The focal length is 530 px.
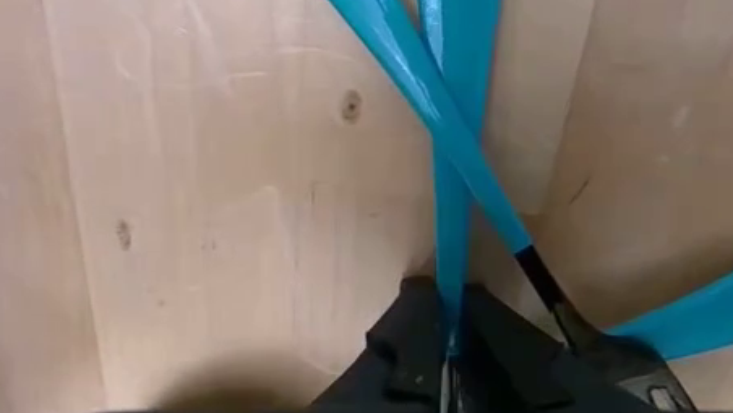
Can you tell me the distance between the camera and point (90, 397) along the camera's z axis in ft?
0.417

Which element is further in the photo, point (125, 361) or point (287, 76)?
point (125, 361)

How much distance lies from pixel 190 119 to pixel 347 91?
28mm

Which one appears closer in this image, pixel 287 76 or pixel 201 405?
pixel 287 76

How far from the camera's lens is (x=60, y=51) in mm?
93

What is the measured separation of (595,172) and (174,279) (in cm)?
8.3

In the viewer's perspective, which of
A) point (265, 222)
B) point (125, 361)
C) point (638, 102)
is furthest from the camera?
point (125, 361)

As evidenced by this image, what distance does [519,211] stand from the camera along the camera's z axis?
89 millimetres

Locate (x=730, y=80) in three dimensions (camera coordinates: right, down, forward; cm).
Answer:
(5.5, -1.9, 7.5)

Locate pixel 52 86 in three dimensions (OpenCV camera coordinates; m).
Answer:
(-0.054, -0.021, 0.096)

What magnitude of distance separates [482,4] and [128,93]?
61mm

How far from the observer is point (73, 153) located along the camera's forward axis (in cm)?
10.1

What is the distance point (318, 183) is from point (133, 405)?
7.5 cm

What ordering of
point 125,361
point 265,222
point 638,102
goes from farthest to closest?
point 125,361, point 265,222, point 638,102

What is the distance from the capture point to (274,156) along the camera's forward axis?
9.4 cm

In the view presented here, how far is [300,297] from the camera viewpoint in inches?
4.13

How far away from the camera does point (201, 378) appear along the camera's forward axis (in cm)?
11.8

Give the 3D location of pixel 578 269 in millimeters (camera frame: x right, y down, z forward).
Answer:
(38, 11, 92)

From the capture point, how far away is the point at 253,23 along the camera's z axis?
8.5cm

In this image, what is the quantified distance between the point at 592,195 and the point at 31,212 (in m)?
0.106

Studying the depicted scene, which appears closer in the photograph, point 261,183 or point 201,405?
point 261,183

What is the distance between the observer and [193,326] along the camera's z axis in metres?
0.113

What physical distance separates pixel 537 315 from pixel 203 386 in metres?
0.075
